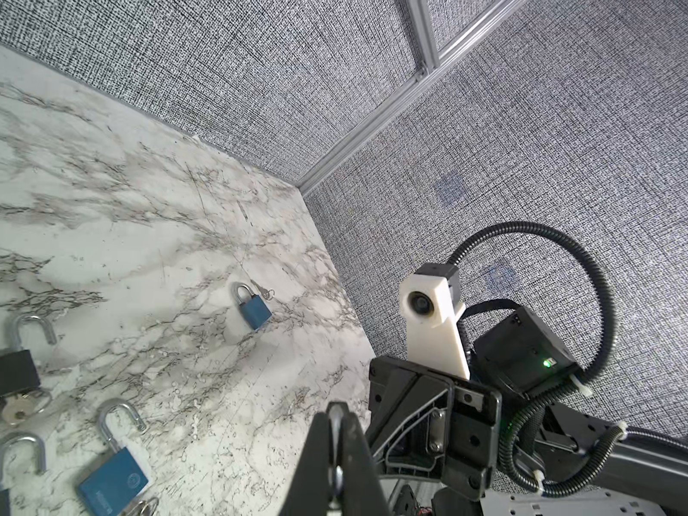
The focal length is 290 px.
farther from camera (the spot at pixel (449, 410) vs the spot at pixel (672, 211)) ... The spot at pixel (672, 211)
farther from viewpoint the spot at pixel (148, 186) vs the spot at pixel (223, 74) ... The spot at pixel (223, 74)
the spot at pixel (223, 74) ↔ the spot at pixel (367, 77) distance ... 34.6 centimetres
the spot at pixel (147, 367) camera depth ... 28.5 centimetres
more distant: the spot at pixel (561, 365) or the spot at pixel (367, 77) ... The spot at pixel (367, 77)
